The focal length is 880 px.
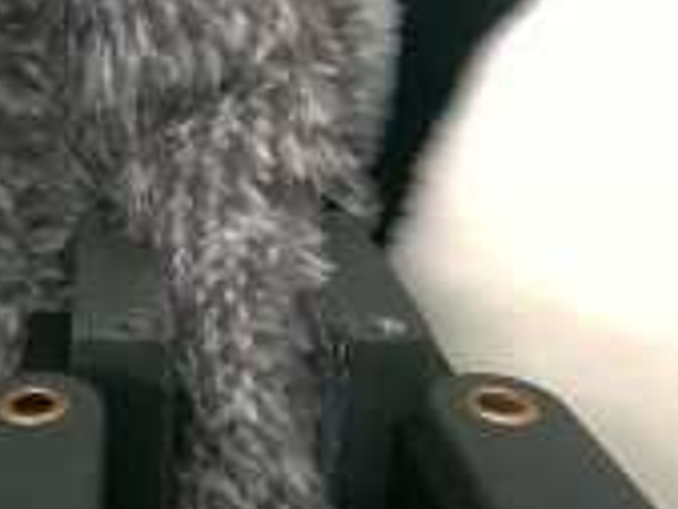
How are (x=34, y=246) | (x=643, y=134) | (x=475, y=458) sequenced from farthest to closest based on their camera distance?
(x=643, y=134) → (x=34, y=246) → (x=475, y=458)

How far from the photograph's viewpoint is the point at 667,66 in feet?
0.83

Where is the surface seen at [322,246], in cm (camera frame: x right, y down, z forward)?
(-0.2, -0.1, 9.2)

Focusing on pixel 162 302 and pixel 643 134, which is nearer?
pixel 162 302

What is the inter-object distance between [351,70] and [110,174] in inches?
1.23

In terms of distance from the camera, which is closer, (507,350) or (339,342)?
(339,342)

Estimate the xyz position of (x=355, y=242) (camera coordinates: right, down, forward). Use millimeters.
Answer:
(1, -1, 96)

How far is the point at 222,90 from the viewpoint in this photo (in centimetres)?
9.2

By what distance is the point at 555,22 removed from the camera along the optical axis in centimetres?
26.2

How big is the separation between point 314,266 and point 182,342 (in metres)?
0.01

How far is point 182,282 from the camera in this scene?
87 millimetres

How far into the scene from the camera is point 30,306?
0.318ft

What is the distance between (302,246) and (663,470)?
5.49 inches

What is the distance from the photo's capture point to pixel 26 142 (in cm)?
9.6

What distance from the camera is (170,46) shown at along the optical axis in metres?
0.09

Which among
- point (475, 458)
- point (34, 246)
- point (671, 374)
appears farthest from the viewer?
point (671, 374)

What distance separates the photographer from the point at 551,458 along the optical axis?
71 mm

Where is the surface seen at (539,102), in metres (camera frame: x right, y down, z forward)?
(0.052, -0.041, 0.249)

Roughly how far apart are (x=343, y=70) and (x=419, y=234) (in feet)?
0.43

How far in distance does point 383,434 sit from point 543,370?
13.9 cm

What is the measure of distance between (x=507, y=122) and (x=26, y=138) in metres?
0.17

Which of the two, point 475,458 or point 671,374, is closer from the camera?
point 475,458

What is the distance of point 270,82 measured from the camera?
9.3 centimetres
